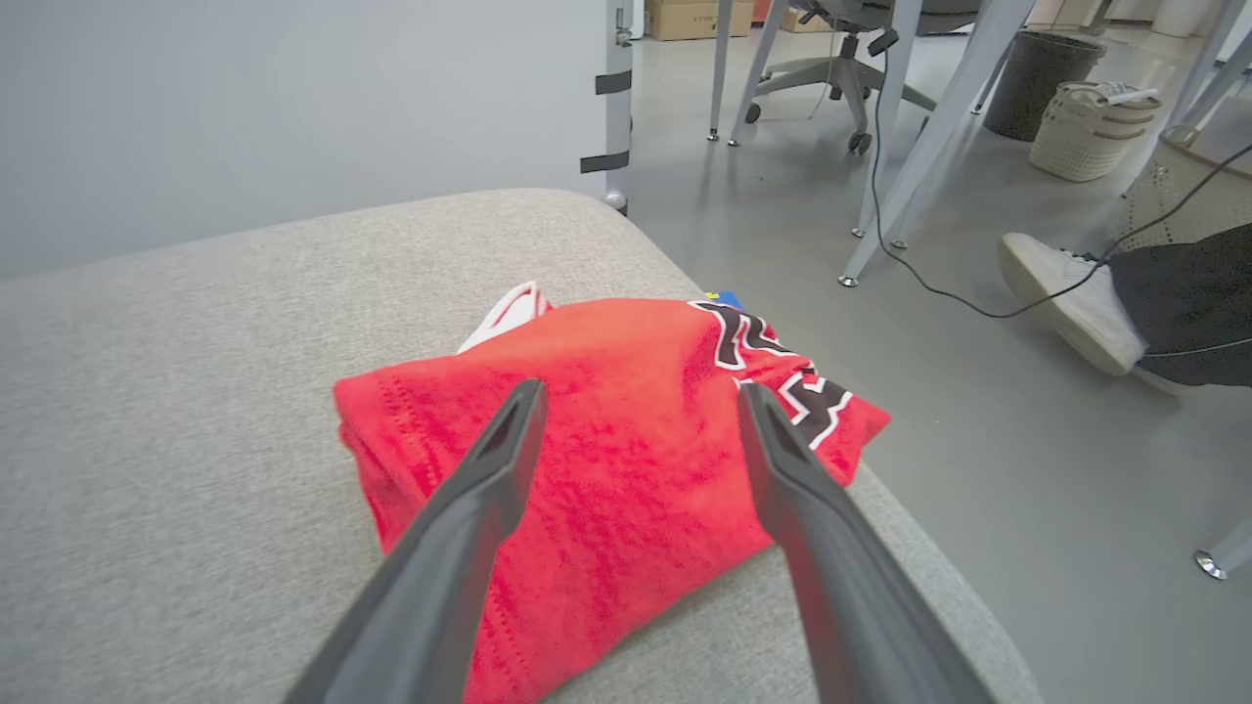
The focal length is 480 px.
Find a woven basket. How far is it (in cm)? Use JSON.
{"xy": [1089, 139], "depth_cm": 148.8}
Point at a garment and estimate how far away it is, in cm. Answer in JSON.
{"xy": [606, 460], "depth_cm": 16.8}
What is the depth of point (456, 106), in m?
0.52
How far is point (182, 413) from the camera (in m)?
0.21
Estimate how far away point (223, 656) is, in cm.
14.7
